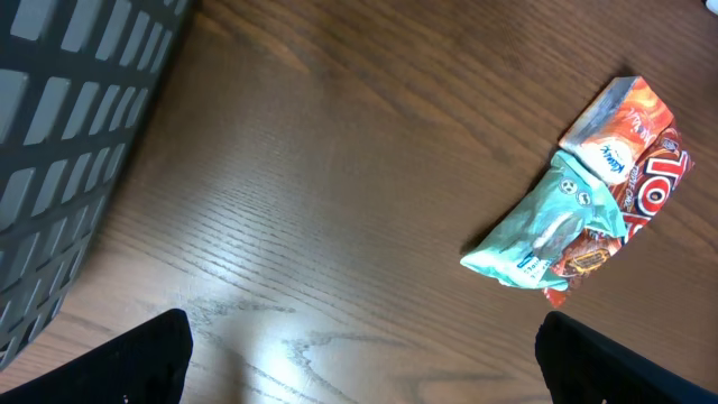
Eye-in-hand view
Query: Out of the surface at column 137, row 282 and the surface at column 506, row 314, which is closer in?
Result: It looks like the surface at column 137, row 282 is nearer.
Query: As seen in the photo, which lies farther from the camera: the surface at column 237, row 177 or the surface at column 159, row 373?
Result: The surface at column 237, row 177 sits farther back.
Query: The surface at column 19, row 48 is how far from the surface at column 159, row 373?
Result: Somewhere around 10.7 cm.
